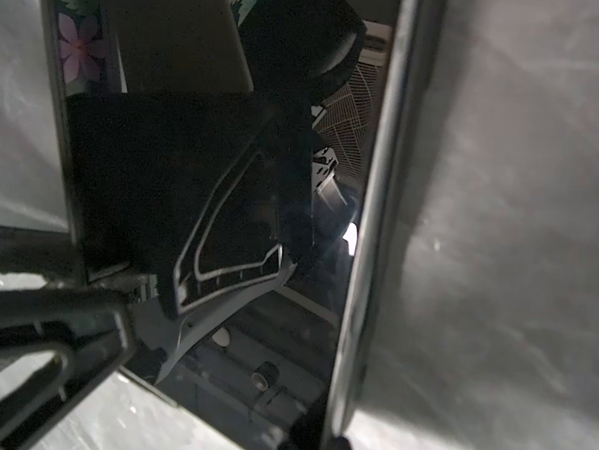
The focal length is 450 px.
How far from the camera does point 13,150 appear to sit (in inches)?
4.97

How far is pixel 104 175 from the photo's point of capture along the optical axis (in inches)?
4.03

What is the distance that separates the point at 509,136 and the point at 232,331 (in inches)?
2.90

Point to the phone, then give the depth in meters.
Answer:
(193, 162), 0.093 meters

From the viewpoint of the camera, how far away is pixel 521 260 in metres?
0.077

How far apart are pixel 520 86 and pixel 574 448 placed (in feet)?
0.211

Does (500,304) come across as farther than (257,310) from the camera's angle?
No

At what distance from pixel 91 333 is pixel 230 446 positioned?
56 millimetres

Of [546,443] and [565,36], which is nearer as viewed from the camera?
[565,36]

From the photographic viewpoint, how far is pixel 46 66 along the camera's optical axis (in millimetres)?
108

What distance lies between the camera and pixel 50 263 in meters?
0.109

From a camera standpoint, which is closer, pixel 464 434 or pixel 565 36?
pixel 565 36

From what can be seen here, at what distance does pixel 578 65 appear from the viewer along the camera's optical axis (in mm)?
62

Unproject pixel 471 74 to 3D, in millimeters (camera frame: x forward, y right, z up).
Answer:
(69, 27, 22)

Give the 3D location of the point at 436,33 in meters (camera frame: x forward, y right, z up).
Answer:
(0.069, 0.021, 0.028)

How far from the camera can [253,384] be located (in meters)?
0.113

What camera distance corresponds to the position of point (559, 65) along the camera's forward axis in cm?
6.3

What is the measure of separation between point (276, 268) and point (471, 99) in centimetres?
5.0
